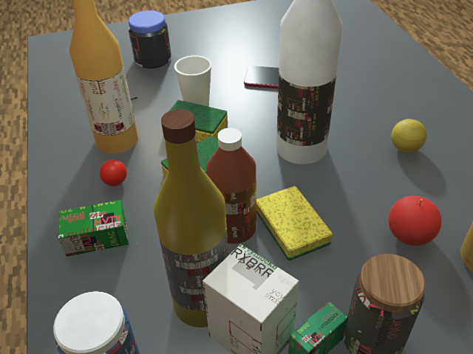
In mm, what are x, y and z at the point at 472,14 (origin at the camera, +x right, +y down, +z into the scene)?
(1273, -879, 2730)

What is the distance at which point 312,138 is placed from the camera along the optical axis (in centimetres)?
81.5

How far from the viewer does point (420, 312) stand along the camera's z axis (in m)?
0.646

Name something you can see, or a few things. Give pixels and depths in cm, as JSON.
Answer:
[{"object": "bottle", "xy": [188, 220], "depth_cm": 50.5}, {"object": "sponge", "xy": [293, 223], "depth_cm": 72.7}]

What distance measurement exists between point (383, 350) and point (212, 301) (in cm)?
19.7

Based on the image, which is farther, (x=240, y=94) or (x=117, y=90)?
(x=240, y=94)

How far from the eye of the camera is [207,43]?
3.784 ft

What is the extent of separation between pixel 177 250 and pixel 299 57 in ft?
1.124

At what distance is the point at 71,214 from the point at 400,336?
46.7 centimetres

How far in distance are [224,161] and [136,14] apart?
557 millimetres

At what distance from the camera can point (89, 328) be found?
0.497 meters

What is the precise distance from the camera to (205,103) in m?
0.961

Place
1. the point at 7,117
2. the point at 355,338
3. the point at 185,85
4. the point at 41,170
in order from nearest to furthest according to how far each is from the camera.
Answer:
the point at 355,338
the point at 41,170
the point at 185,85
the point at 7,117

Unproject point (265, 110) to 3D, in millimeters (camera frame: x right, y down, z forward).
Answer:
(56, -126, 964)

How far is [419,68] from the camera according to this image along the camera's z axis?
41.58 inches

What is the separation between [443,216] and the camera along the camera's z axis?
76.1 cm

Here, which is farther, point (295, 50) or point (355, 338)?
point (295, 50)

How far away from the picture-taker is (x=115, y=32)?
120.6 centimetres
